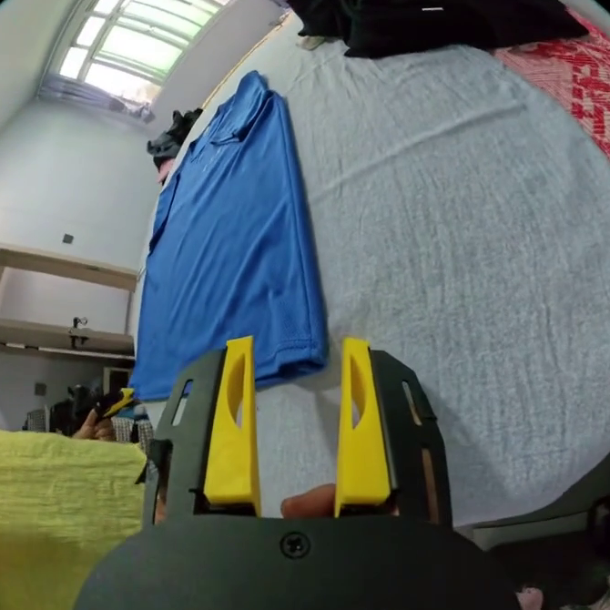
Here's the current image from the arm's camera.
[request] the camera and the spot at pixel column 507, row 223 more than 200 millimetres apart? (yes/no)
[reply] No.
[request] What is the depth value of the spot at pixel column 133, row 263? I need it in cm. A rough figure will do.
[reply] 244
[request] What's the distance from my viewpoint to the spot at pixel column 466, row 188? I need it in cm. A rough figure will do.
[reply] 14
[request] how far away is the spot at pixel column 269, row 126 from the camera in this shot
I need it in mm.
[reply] 351
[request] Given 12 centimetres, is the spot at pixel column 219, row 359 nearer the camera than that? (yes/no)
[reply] Yes.
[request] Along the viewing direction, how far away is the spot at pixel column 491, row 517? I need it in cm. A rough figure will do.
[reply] 8
